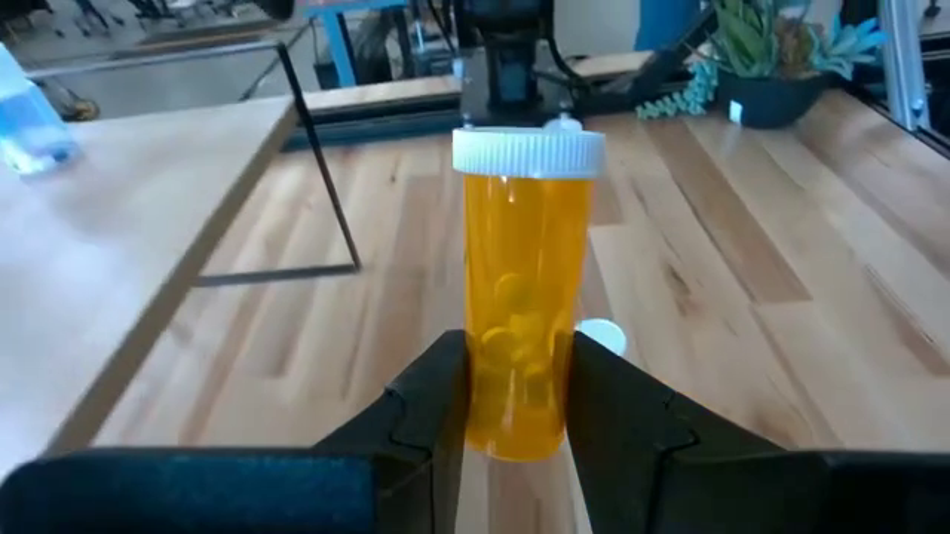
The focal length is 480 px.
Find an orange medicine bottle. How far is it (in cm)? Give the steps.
Location: (518, 313)
Edges: (527, 128), (527, 462)
Apparent size = 462 - 128 = 334 px
Physical size ≈ 6.3 cm
Distance from the camera = focal length × physical size / apparent size = 480 × 6.3 / 334 = 9.1 cm
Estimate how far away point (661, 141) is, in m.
0.493
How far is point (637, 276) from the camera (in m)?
0.354
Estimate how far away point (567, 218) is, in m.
0.086
